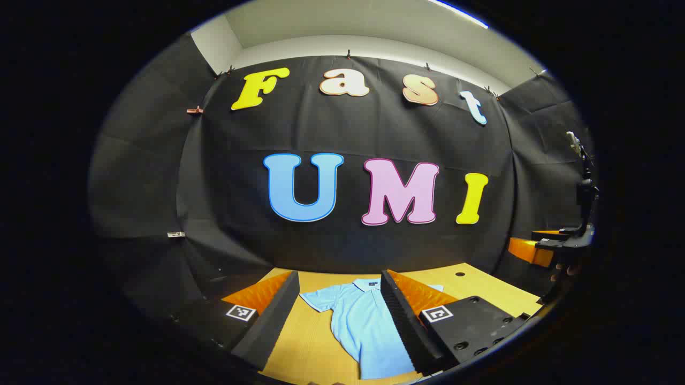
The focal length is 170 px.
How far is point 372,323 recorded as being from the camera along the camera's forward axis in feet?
1.264

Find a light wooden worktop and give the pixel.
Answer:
(482, 283)

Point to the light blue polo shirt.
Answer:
[364, 326]

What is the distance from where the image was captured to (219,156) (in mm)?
669

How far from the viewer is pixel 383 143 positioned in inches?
27.40

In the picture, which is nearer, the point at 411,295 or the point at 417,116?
the point at 411,295

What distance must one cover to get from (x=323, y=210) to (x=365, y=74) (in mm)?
852

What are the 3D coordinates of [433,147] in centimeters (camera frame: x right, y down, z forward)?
(43.8, -26.0, 70.1)

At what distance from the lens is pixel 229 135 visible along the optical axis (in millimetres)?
676

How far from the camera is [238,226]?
68.7 centimetres

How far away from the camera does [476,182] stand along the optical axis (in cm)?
69.4

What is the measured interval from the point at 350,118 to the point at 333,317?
0.889 meters

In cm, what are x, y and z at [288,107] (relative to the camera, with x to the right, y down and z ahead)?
(-25.7, -48.2, 69.3)

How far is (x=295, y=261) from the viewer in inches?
29.99

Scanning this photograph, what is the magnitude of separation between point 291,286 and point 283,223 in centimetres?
61.9

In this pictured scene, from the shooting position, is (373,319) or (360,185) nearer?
(373,319)

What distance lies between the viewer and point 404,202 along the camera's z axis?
27.24 inches

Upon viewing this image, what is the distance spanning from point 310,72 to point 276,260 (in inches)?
45.64

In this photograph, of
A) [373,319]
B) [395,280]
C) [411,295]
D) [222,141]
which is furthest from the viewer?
[222,141]
